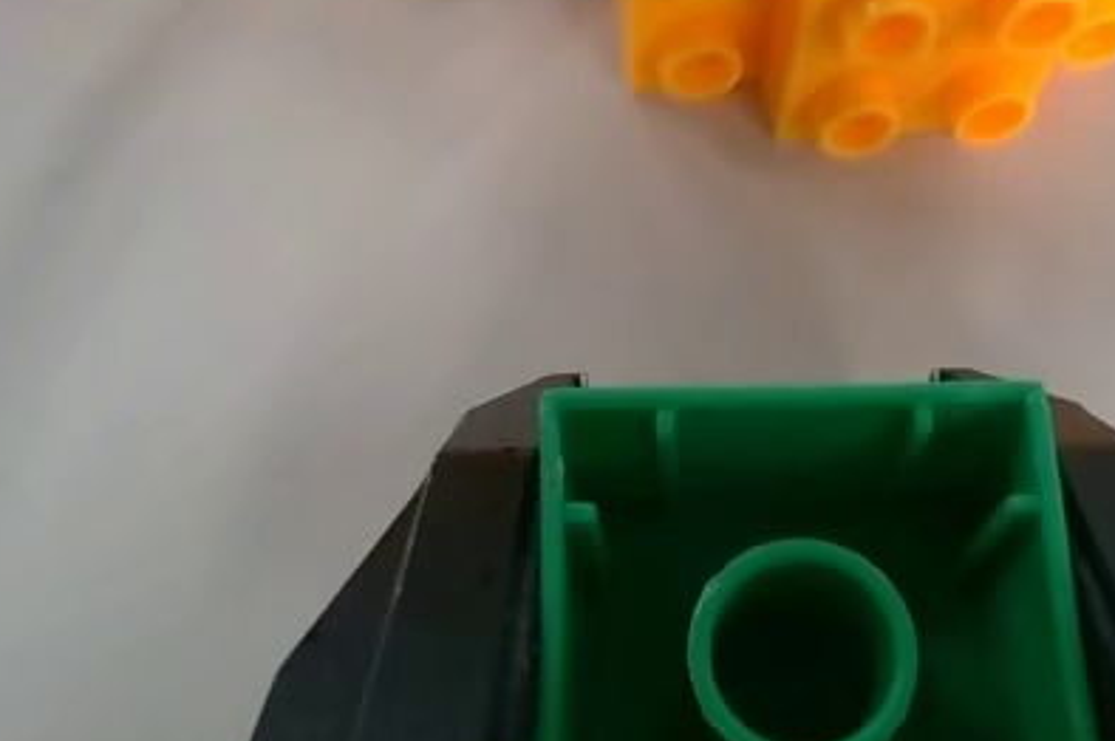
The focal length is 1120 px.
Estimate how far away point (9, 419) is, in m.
0.109
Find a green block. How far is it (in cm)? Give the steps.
Pixel: (802, 567)
Edge pixels: (542, 682), (1082, 671)
Size in the image = sqrt((1082 - 542)^2 + (682 - 671)^2) = 540 px
Actual size: about 3.1 cm
Depth = focal length * actual size / size in the image = 1120 * 3.1 / 540 = 6.4 cm
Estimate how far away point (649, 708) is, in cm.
7.2
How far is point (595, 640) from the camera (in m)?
0.074
